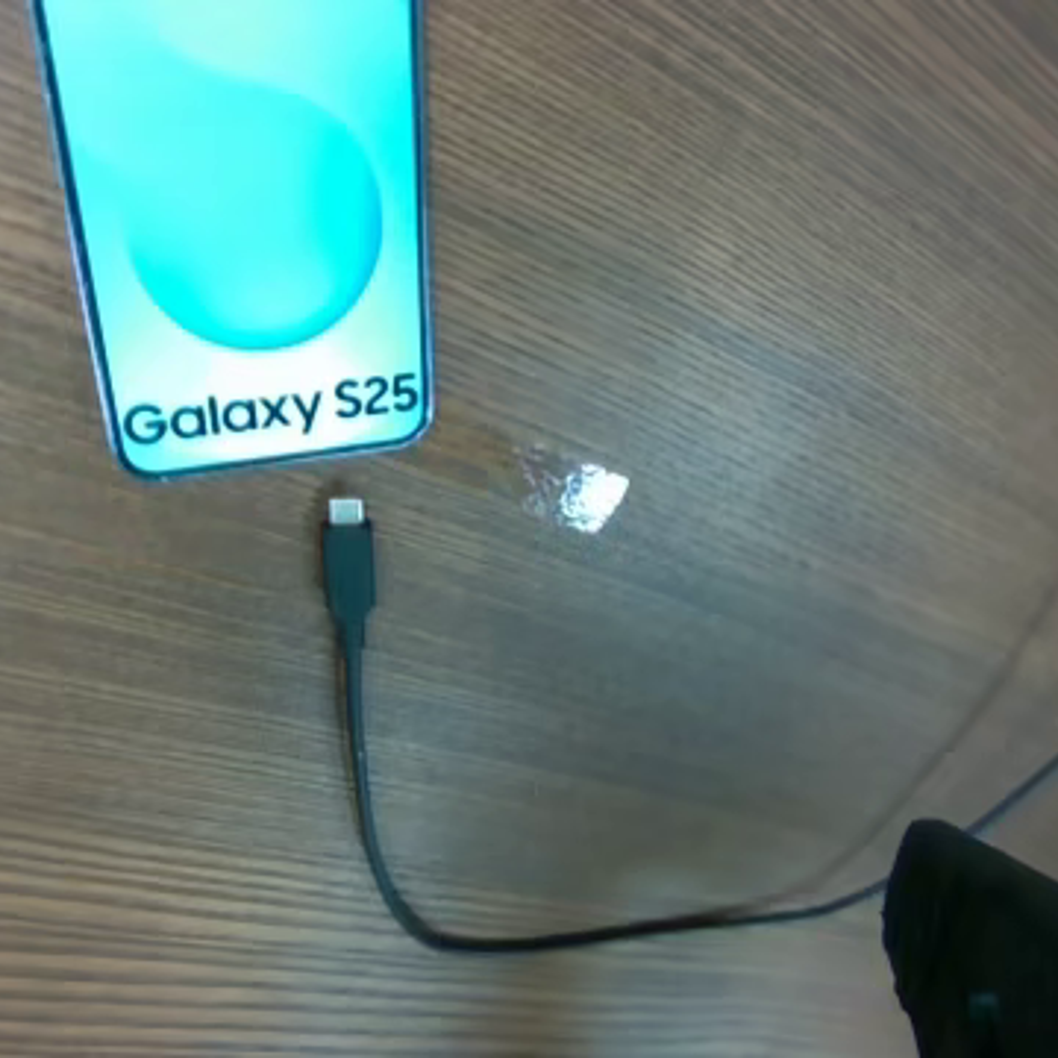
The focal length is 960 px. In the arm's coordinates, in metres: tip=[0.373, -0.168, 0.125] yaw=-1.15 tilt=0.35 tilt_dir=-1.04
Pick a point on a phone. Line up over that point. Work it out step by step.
Phone: at (236, 104)
Where the gripper would land: (236, 455)
Offset right in the image ≈ 0.005 m
Offset up in the image ≈ 0.070 m
Image right, in the arm's axes = (cos(yaw), sin(yaw)) = (cos(-1.15), sin(-1.15)) = (0.408, -0.913)
Image up, in the arm's axes = (-sin(yaw), cos(yaw)) = (0.913, 0.408)
Move = offset right * image right + offset up * image up = 0.005 * (0.408, -0.913) + 0.070 * (0.913, 0.408) = (0.066, 0.024) m
New position = tip + move = (0.373, -0.168) + (0.066, 0.024) = (0.439, -0.144) m
Length of the move = sqrt(0.066^2 + 0.024^2) = 0.070 m
Lined up before the move (within 0.02 m)? 0.070 >= 0.02, so no
